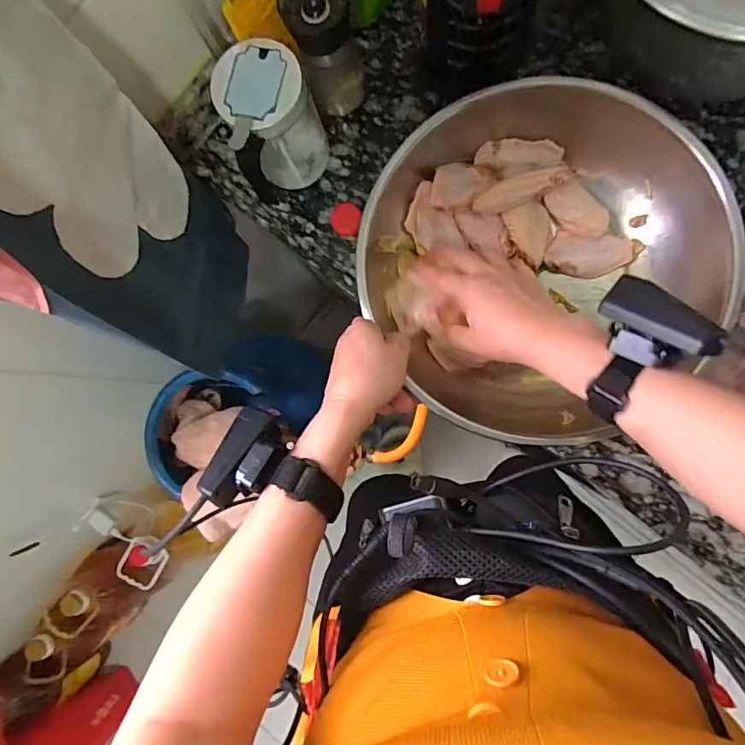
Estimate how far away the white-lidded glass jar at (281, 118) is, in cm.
47.0
